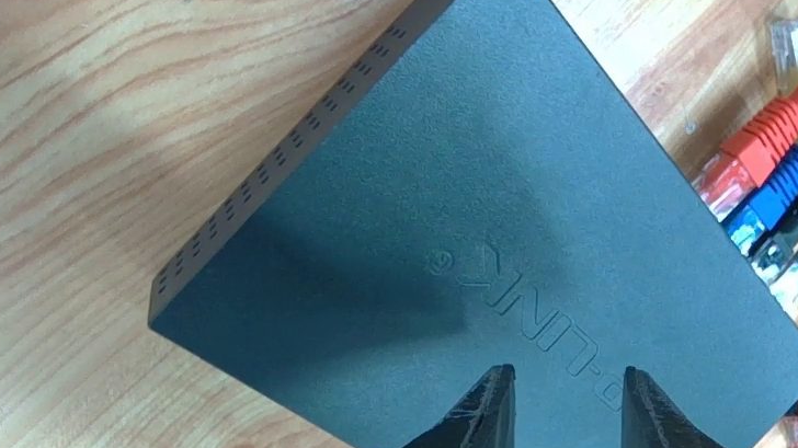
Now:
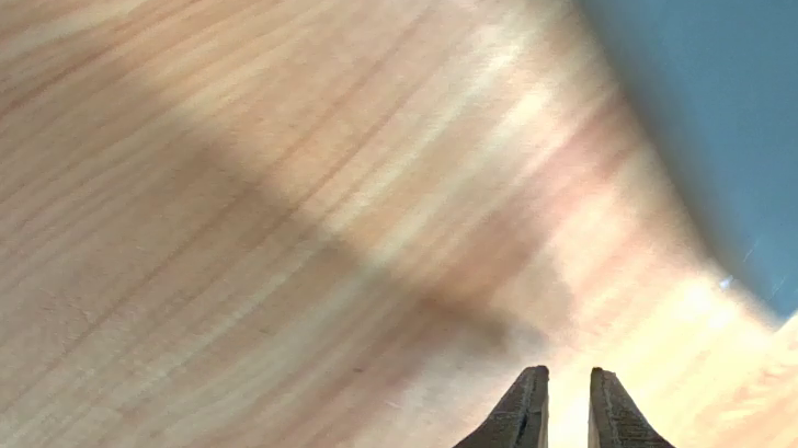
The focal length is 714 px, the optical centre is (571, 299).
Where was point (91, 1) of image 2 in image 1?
[212, 112]
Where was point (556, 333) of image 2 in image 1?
hidden
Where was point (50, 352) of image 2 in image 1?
[162, 348]
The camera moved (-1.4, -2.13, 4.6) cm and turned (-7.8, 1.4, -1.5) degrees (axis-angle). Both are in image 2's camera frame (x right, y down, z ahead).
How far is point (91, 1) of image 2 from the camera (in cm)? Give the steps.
Match in image 1: (212, 112)
Lens distortion: small
Corrected for the turn = (212, 112) rotated by (7.8, -1.4, 1.5) degrees = (178, -10)
Shift in x = 178 - 91 = 87 px
Pixels from centre = 178 - 571 = -393 px
Depth = (focal length * move right - pixels from centre * move ahead) / shift = (714 * (-1.4) - (-393) * 4.6) / 87 = (-999.6 - (-1807.8)) / 87 = 808.2 / 87 = 9.3 cm
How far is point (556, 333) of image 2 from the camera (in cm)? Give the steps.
Match in image 1: hidden, so can't triangulate
Estimated depth: about 15.8 cm
